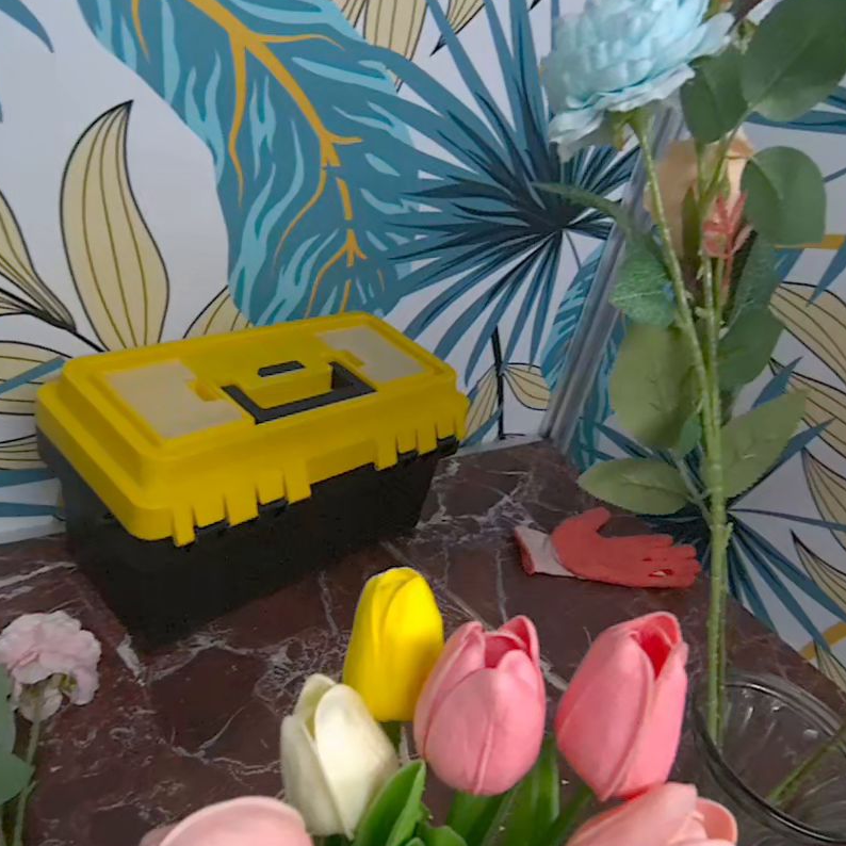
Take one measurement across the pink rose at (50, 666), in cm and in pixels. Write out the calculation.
Actual span ≈ 7.4 cm
Opposite edges: (12, 622), (82, 702)
Span in pixels = √((82 - 12)² + (702 - 622)²) = 106 px
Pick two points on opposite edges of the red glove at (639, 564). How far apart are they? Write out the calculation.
Actual span ≈ 15.9 cm
Opposite edges: (558, 527), (689, 587)
Span in pixels = √((689 - 558)² + (587 - 527)²) = 144 px
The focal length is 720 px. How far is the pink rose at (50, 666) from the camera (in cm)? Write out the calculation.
Distance = focal length × actual span / span in pixels = 720 × 7.4 / 106 = 50.3 cm
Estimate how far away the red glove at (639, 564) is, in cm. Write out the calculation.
Distance = focal length × actual span / span in pixels = 720 × 15.9 / 144 = 79.5 cm
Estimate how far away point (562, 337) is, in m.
1.00
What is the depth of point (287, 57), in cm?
59.5
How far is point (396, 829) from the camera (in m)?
0.19
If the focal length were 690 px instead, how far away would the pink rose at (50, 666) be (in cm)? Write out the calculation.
Distance = focal length × actual span / span in pixels = 690 × 7.4 / 106 = 48.2 cm
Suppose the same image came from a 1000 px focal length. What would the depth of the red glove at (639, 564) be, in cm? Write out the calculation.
Distance = focal length × actual span / span in pixels = 1000 × 15.9 / 144 = 110.4 cm
